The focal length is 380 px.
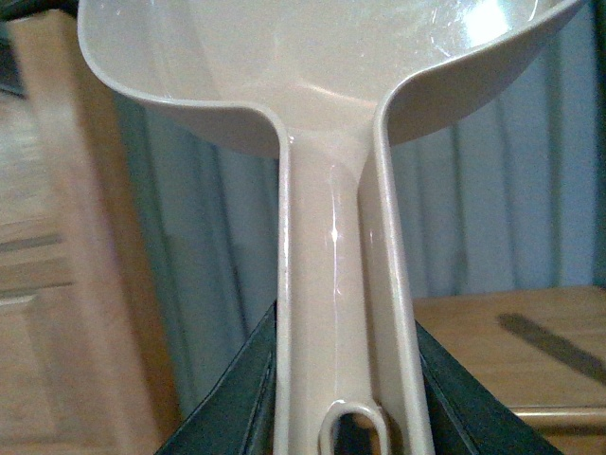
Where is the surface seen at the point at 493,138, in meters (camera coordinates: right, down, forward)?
(0.390, -0.189, 0.764)

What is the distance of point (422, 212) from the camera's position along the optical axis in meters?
0.829

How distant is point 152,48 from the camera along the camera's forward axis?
0.201 metres

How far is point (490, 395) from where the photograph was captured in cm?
7.0

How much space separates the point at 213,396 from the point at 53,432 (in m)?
0.568

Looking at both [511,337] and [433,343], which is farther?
[511,337]

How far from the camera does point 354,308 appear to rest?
89 mm

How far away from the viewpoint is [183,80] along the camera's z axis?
20.1cm

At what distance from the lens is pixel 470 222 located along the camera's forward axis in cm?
80.9

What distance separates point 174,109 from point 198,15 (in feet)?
0.421

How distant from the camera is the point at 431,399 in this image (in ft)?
0.240

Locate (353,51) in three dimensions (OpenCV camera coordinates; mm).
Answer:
(26, -90, 188)

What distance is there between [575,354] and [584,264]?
1.027 ft

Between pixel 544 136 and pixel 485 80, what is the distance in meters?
0.787

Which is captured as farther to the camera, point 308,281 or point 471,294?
point 471,294

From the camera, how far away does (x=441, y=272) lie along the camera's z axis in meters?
0.848

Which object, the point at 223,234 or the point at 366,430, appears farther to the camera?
the point at 223,234
